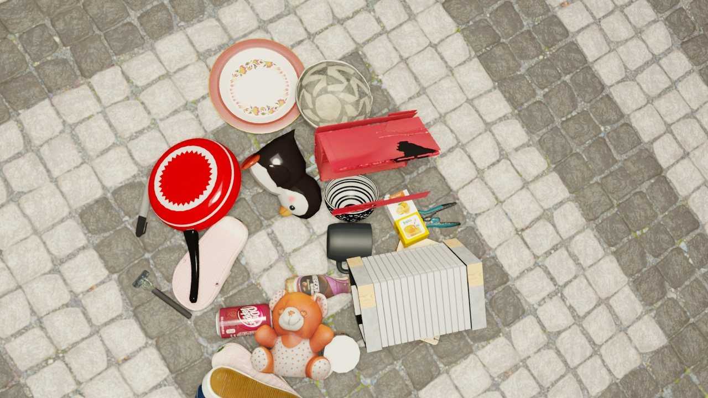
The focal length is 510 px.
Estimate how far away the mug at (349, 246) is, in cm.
113.0
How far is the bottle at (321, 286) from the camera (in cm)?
111.6
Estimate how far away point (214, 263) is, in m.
1.069
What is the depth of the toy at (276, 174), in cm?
110.6
